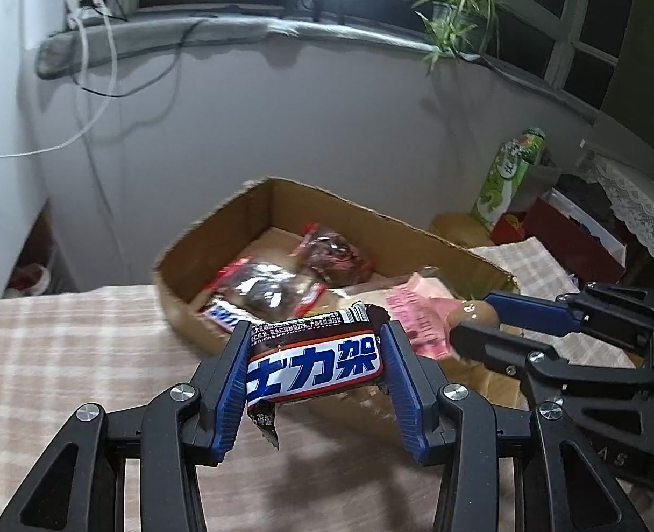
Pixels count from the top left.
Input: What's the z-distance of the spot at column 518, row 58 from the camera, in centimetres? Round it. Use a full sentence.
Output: The range from the camera to the spot at column 518, row 58 is 137 cm.
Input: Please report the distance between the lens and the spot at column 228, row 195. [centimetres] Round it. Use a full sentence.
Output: In camera coordinates, the spot at column 228, row 195 has a depth of 65 cm.
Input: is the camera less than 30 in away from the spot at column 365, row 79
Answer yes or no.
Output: yes
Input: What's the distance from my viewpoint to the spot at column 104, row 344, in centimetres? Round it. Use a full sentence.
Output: The depth of the spot at column 104, row 344 is 21 cm.
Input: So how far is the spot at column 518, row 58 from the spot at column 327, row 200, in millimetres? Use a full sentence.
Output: Measured point to point, the spot at column 518, row 58 and the spot at column 327, row 200 are 1875 mm apart.
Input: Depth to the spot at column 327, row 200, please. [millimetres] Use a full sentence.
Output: The distance from the camera to the spot at column 327, row 200 is 303 mm.
